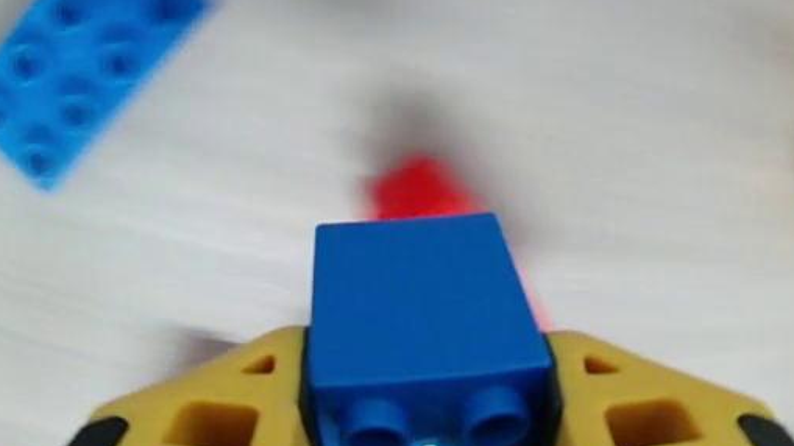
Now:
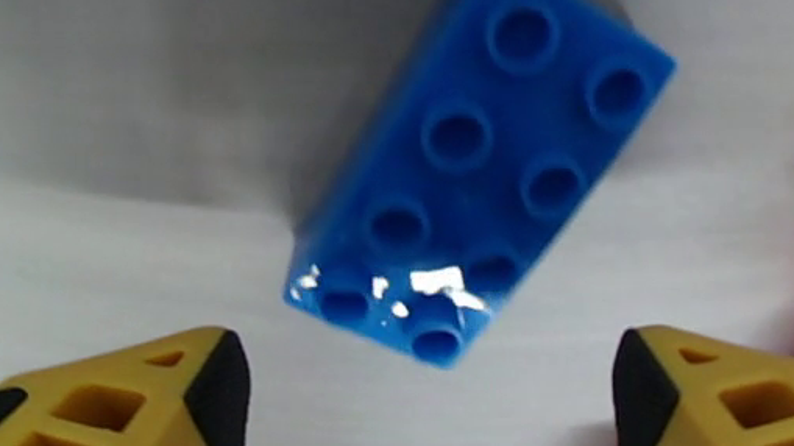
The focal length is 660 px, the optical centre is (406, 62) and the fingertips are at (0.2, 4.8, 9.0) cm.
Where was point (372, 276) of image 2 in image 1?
[8, 102]
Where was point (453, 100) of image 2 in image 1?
out of view
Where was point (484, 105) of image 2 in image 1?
out of view
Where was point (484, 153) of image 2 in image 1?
[76, 30]
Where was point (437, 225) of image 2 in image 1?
[45, 73]
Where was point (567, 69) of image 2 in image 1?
out of view
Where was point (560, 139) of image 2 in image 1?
[128, 33]
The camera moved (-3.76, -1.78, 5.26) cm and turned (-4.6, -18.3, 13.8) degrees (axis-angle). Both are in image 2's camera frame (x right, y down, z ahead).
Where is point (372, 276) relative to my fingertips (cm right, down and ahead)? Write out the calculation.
In image 1: (8, 102)
Lens distortion: too large to triangulate
Depth by eye ≈ 8.9 cm
Right of the camera = (x - centre x) · depth / focal length = (372 - 406) · 8.9 / 660 = -0.5 cm
Down from the camera = (y - centre y) · depth / focal length = (276 - 62) · 8.9 / 660 = 2.9 cm
Offset = (right, down, depth) - fingertips = (-0.5, 2.9, 8.9) - (0.2, 4.8, 9.0) = (-0.7, -1.9, -0.1) cm
Between the fingers? maybe
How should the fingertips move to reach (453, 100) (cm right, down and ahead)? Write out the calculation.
In image 1: out of view, so can't triangulate
Depth by eye ≈ 8.1 cm
Right of the camera = (x - centre x) · depth / focal length = (453 - 406) · 8.1 / 660 = 0.6 cm
Down from the camera = (y - centre y) · depth / focal length = (100 - 62) · 8.1 / 660 = 0.5 cm
Offset = (right, down, depth) - fingertips = (0.6, 0.5, 8.1) - (0.2, 4.8, 9.0) = (0.4, -4.3, -0.9) cm
Between the fingers? no
